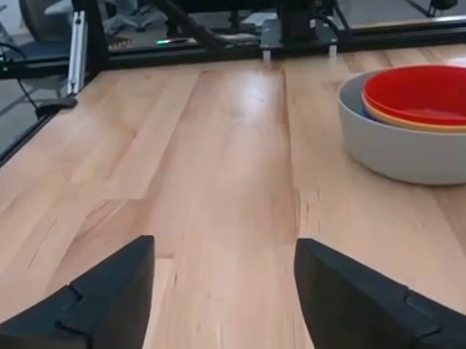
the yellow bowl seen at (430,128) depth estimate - 309 millimetres
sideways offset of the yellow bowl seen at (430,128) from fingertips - 172 millimetres right
